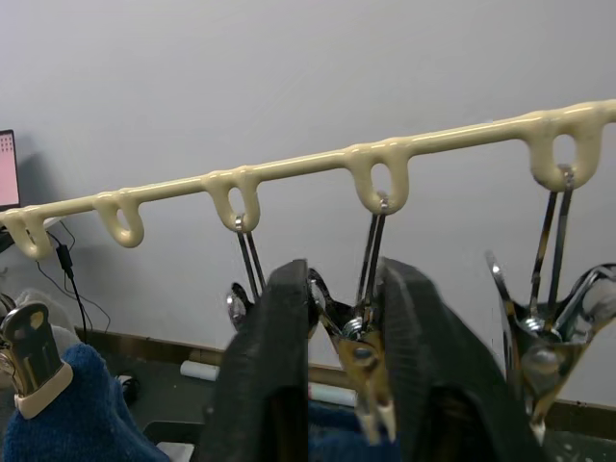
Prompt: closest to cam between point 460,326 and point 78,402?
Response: point 460,326

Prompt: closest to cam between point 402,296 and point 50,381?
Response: point 402,296

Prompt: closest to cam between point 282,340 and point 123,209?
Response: point 282,340

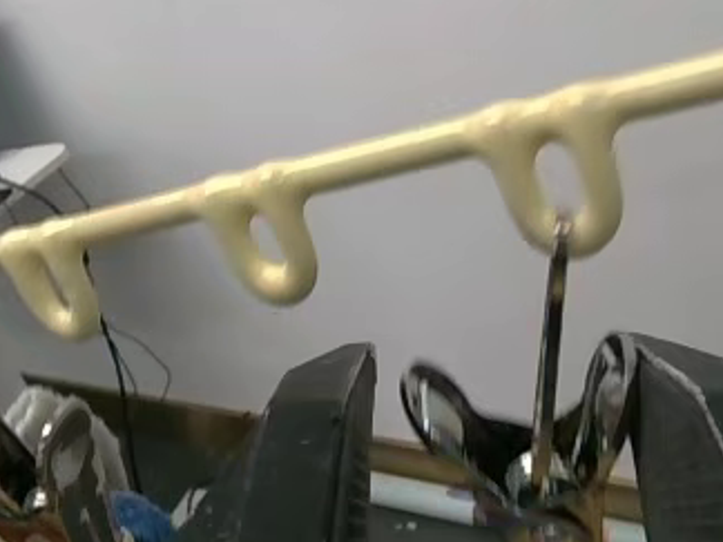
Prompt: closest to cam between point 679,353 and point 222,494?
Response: point 222,494

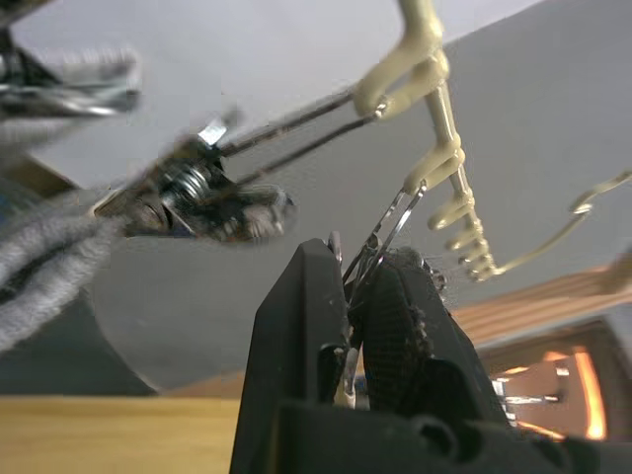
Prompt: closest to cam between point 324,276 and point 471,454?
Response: point 471,454

